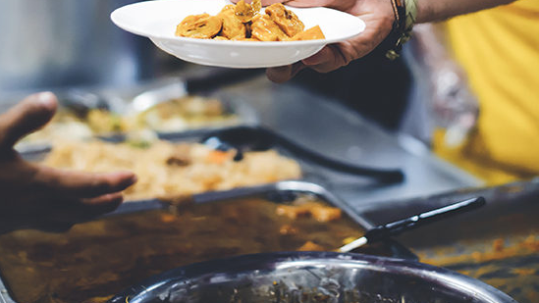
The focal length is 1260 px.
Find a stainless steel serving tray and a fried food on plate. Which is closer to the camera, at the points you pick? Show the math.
Stainless steel serving tray: at (86, 101), depth ≈ 180.3 cm
Fried food on plate: at (248, 24), depth ≈ 119.2 cm
Compare the depths: 119.2 < 180.3
Closer to the camera: fried food on plate
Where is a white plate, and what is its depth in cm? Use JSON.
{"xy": [231, 51], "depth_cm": 111.9}
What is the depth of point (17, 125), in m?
1.135
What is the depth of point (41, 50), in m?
1.789
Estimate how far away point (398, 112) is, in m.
2.293
